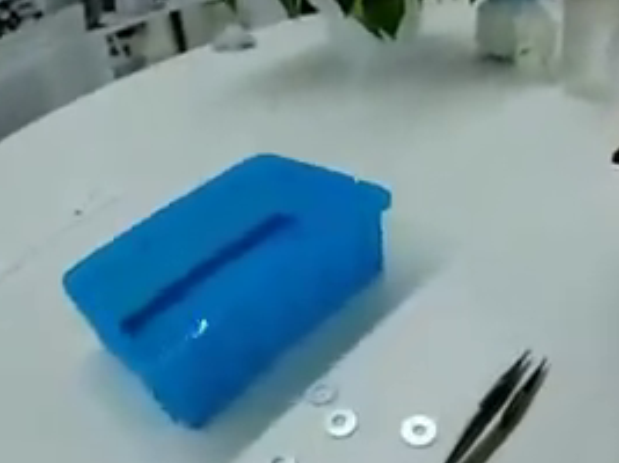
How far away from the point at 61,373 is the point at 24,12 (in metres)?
5.108

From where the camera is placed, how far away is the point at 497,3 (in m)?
0.630

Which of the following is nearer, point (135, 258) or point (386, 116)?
point (135, 258)

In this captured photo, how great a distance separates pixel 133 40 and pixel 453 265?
351.8cm

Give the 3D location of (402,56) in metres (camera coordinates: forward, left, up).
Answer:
(0.726, -0.135, 0.277)

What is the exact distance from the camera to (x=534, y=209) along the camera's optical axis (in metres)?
0.333

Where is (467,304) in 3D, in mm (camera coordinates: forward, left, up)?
(265, -89, -41)

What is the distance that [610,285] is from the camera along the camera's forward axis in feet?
0.835

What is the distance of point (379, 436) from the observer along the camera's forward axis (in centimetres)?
20.6

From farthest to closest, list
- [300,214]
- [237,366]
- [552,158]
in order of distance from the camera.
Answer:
[552,158]
[300,214]
[237,366]

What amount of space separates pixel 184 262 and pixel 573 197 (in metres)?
0.290

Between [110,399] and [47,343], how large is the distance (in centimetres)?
8.9

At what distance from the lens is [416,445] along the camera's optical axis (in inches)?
7.79

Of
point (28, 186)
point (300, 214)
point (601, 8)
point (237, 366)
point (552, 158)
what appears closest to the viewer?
point (237, 366)

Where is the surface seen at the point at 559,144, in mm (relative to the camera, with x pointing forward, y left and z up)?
(417, -233, 89)

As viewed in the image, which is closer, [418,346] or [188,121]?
[418,346]

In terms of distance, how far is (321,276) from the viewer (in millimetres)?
258

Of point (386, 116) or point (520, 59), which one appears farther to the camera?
point (520, 59)

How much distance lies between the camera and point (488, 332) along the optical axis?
0.802ft

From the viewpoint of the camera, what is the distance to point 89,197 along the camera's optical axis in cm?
48.4

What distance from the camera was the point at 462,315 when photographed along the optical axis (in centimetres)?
25.8

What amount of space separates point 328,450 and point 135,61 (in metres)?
3.499

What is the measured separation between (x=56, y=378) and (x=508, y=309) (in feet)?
0.921
